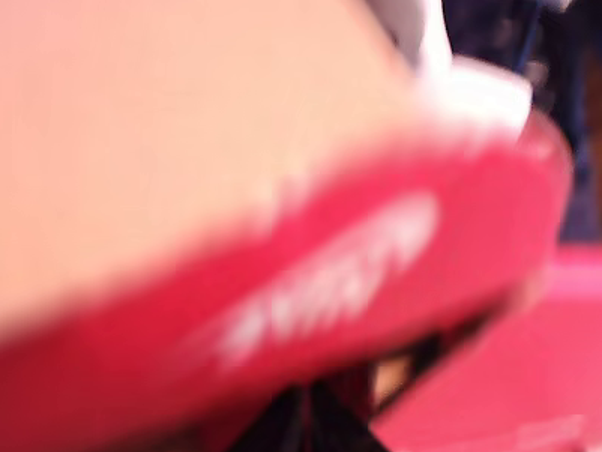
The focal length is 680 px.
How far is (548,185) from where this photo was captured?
64 mm

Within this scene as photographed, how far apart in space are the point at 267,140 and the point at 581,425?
0.155 m

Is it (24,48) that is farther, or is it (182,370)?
(24,48)

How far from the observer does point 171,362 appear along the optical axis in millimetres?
62

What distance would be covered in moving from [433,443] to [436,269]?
0.320 ft

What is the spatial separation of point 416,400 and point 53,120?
75mm

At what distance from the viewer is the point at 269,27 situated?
11.7 centimetres

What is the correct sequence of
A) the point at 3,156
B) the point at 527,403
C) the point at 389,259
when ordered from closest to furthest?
the point at 389,259
the point at 3,156
the point at 527,403

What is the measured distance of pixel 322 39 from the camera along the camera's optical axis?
11.4 centimetres

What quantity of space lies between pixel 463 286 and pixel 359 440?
1.52 inches

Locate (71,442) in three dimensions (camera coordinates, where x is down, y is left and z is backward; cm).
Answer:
(2.2, 2.3, -6.8)

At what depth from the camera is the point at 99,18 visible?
0.123 metres

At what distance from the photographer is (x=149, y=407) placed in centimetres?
6.8

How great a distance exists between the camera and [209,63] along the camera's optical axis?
113 mm

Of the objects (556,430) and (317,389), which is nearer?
(317,389)

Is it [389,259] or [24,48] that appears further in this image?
[24,48]

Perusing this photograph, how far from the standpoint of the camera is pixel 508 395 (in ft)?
0.448

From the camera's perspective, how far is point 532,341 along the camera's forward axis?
0.110 m

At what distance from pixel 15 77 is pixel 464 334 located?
0.274 ft

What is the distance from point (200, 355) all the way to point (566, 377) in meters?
0.103

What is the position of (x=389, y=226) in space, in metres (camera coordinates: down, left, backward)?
(0.000, -0.007, -0.058)

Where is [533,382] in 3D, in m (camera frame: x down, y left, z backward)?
(0.031, -0.046, -0.133)

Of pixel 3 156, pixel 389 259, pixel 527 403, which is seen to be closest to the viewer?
pixel 389 259
